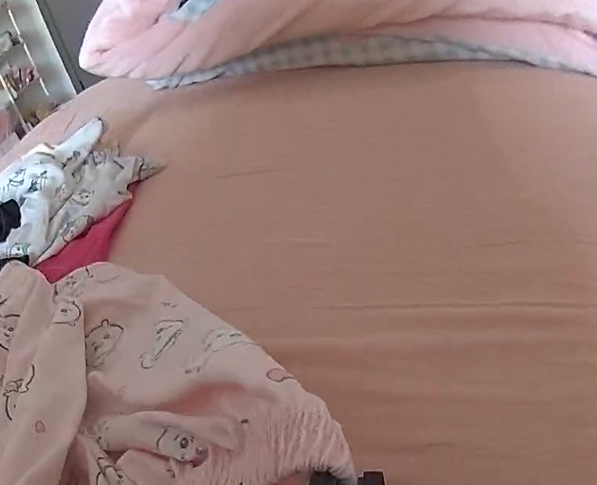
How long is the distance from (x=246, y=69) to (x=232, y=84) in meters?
0.04

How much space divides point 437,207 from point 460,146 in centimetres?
11.0

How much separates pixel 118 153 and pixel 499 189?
1.810 feet

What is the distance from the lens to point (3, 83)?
2055 millimetres

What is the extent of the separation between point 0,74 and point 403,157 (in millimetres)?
2419

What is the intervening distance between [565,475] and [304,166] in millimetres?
381

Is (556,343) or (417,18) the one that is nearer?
(556,343)

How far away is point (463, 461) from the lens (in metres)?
0.20

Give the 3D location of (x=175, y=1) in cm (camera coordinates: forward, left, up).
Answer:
(70.9, 20.6, 40.7)

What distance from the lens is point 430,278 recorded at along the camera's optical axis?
0.32 meters

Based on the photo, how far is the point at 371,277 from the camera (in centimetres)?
33.0

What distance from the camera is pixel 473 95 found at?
0.55m

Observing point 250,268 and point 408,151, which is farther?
point 408,151

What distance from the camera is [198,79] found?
893 mm

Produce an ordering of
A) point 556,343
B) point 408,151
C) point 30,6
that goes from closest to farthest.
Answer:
1. point 556,343
2. point 408,151
3. point 30,6

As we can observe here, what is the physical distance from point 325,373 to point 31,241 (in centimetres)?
37.4

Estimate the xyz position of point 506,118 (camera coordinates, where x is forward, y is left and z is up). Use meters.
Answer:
(0.485, -0.220, 0.146)

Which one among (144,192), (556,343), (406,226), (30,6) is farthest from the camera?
(30,6)

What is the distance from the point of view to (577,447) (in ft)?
0.62

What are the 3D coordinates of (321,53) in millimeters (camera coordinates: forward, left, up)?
(755, -31, 316)

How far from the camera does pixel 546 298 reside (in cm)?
27.4

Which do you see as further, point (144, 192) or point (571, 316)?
point (144, 192)

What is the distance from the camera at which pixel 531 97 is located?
0.52 meters
